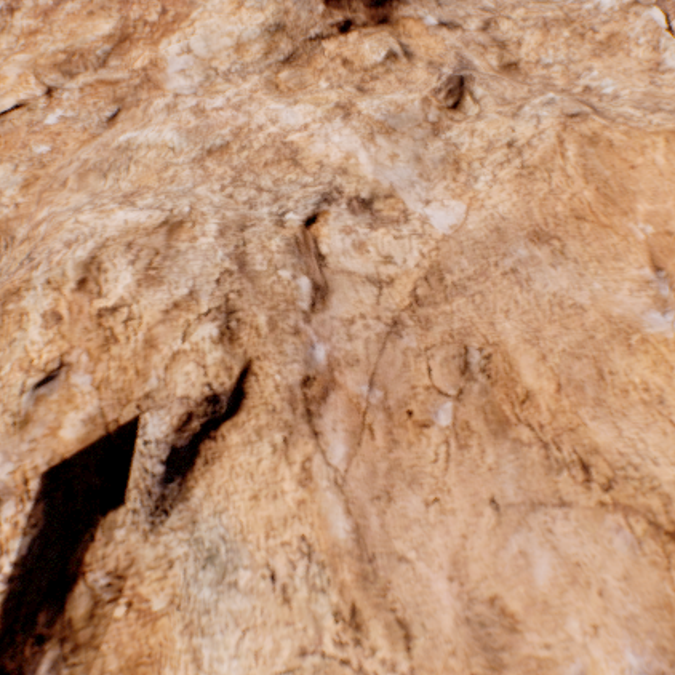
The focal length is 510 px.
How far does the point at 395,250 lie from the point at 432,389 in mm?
4141

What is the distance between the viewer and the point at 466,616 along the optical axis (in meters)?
10.1

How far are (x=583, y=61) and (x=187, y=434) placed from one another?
20876 millimetres

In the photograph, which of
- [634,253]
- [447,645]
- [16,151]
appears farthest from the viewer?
[16,151]

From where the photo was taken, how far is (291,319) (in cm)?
1276

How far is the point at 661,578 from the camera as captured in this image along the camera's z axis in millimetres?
11334

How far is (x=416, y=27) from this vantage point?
21.8 m

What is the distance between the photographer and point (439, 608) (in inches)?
395

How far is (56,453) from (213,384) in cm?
362

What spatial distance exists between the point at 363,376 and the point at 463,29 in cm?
1846

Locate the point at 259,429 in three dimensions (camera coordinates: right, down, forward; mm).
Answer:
(-1768, 2039, 11916)

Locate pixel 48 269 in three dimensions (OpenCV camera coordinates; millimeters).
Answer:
(-7340, -1771, 12919)

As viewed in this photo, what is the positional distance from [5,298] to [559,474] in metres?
14.2

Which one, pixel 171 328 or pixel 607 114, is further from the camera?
pixel 607 114

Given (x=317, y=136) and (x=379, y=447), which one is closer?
(x=379, y=447)

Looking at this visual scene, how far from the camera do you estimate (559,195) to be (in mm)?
14765

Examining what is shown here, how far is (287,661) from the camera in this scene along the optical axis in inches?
381

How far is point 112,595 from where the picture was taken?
11.7 meters

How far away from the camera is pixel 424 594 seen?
10181 mm

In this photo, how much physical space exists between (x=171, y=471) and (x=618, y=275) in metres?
12.5

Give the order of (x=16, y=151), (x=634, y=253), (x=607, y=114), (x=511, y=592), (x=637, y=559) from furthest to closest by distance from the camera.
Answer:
1. (x=16, y=151)
2. (x=607, y=114)
3. (x=634, y=253)
4. (x=637, y=559)
5. (x=511, y=592)

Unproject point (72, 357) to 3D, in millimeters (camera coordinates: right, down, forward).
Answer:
(-6228, 420, 12156)
